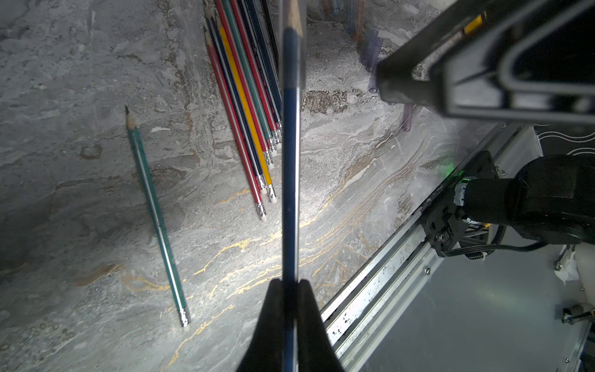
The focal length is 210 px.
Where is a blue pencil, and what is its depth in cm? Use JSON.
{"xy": [290, 180], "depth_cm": 9.0}
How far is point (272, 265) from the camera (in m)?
0.218
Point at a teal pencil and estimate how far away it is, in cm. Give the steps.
Position in the image: (154, 213)
Opposite edges: (126, 106), (186, 325)
Apparent span = sqrt((186 - 126)^2 + (325 - 106)^2) = 227 px
True span ≈ 18.6 cm
Depth = focal length * true span / apparent span = 210 * 18.6 / 227 = 17.2 cm
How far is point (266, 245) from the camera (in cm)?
21.6
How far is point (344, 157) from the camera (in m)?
0.257
